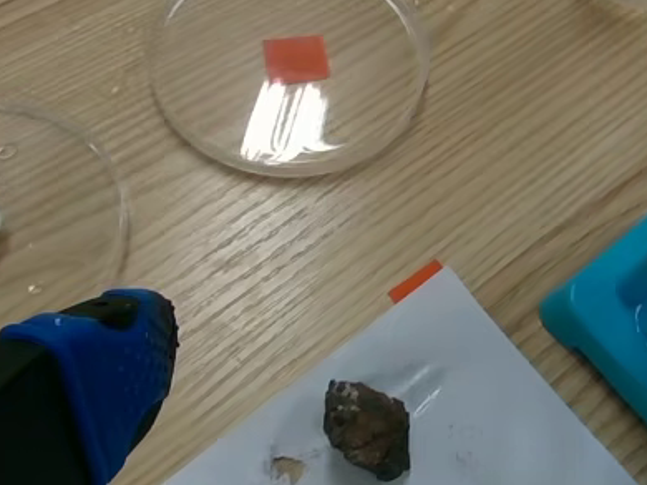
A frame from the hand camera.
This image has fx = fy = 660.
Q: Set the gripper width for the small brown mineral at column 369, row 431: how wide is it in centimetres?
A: 2.1 centimeters
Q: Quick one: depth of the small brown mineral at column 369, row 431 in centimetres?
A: 15.7 centimeters
